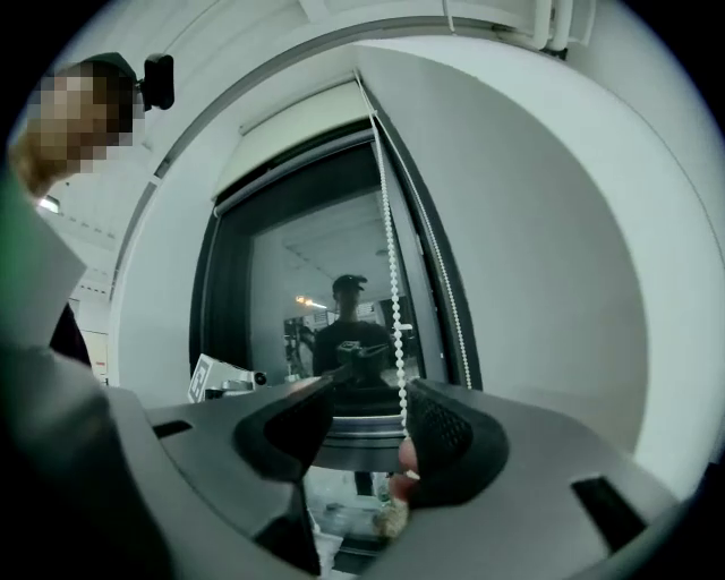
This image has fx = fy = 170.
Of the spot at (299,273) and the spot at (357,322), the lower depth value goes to the spot at (357,322).
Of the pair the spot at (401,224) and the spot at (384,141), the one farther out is the spot at (384,141).
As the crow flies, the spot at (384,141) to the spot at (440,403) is 24.7 inches.
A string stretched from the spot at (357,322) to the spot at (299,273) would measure 7.7 inches.
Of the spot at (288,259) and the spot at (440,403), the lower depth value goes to the spot at (440,403).
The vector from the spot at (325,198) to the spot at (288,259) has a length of 7.9 inches.
